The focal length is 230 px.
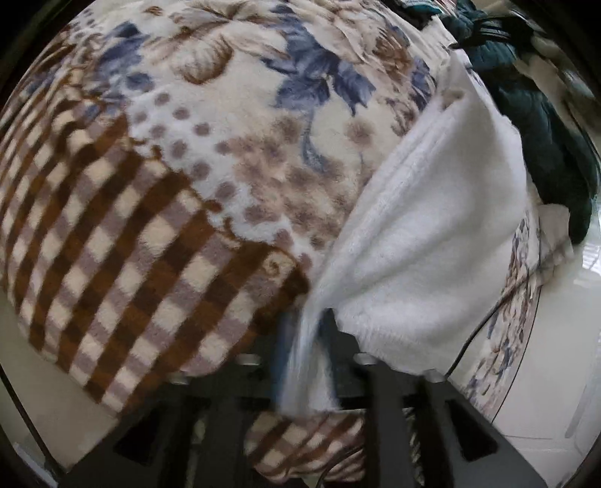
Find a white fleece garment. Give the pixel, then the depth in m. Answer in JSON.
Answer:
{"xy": [432, 232], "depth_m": 0.159}

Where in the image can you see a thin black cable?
[478, 328]

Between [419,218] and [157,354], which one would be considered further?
[419,218]

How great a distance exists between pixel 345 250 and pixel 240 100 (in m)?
0.122

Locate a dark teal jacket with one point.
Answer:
[533,123]

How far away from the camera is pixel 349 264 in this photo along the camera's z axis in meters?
0.135

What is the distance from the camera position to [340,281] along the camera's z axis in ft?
0.439

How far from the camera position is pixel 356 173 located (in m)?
0.159

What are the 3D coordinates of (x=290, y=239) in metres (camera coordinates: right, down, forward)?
(-0.007, -0.009, 0.138)

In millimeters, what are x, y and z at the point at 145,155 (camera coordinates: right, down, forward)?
(-95, -60, 106)

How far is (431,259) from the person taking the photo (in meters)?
0.163

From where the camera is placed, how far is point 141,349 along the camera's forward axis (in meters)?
0.104

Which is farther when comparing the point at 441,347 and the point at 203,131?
the point at 441,347

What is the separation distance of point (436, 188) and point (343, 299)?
11.9cm

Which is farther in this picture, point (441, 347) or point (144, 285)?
point (441, 347)

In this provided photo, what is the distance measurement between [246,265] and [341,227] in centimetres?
6.7

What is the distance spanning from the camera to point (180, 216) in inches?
4.53

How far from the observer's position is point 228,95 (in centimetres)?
12.3

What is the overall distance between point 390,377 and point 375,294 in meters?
0.086

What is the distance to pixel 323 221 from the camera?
0.485 ft
